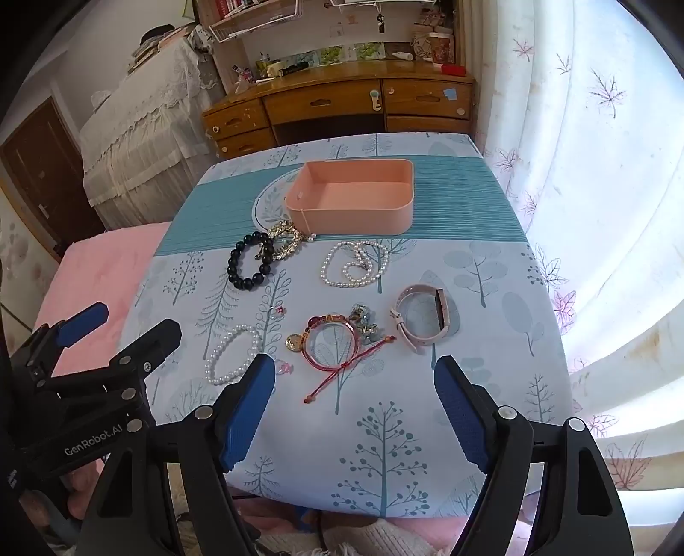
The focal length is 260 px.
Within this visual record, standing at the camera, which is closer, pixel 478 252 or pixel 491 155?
pixel 478 252

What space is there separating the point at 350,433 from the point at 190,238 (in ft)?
1.437

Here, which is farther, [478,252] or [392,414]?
[478,252]

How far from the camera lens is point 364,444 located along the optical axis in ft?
0.716

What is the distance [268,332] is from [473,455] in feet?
0.874

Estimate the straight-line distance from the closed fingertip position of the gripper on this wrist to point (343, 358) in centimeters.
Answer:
14.1

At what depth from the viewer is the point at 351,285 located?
0.310 metres

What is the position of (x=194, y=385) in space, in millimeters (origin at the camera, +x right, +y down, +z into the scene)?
(-197, 115, 272)

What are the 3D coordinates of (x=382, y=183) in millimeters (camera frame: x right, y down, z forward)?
(51, -183, 406)

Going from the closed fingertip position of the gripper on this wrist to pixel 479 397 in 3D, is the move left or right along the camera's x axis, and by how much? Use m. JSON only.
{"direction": "right", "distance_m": 0.044}

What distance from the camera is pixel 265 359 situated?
0.108 meters

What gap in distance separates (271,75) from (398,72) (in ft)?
2.425

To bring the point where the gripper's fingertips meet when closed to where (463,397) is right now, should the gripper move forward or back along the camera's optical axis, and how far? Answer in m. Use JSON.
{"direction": "back", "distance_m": 0.046}

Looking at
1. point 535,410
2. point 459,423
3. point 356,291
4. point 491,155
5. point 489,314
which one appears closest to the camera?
point 459,423

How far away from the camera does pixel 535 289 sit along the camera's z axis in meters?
0.269

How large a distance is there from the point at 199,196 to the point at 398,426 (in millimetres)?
605

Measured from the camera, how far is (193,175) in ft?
3.465

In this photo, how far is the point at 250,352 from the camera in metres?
0.286

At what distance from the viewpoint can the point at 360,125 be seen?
34.53 inches

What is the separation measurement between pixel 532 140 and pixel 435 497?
2.058ft

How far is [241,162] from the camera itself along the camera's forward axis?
0.556 meters

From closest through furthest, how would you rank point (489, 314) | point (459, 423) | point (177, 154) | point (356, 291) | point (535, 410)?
1. point (459, 423)
2. point (535, 410)
3. point (489, 314)
4. point (356, 291)
5. point (177, 154)

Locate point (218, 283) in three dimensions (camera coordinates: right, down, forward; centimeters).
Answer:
(-19.7, -1.6, 35.1)

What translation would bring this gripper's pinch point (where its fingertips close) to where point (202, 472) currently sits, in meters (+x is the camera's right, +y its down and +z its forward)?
(-0.042, 0.012, -0.079)

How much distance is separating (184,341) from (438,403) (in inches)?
12.98

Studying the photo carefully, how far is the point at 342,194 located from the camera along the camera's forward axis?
404 millimetres
